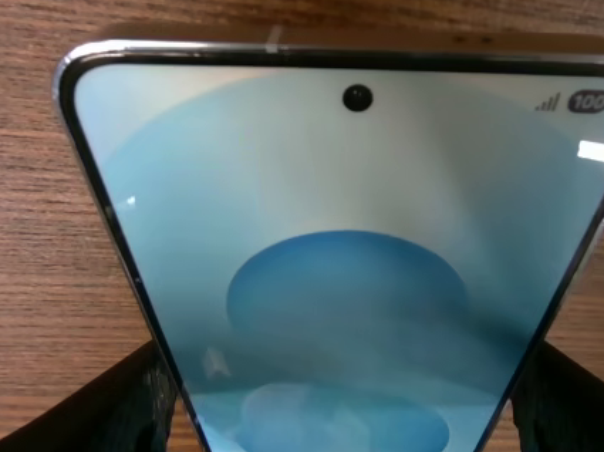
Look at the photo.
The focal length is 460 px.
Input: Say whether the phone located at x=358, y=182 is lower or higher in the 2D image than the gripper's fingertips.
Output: higher
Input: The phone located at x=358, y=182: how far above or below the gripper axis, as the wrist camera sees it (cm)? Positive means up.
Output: 4.8
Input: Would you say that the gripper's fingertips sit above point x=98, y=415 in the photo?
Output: yes
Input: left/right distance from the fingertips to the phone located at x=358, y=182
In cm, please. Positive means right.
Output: 0.3
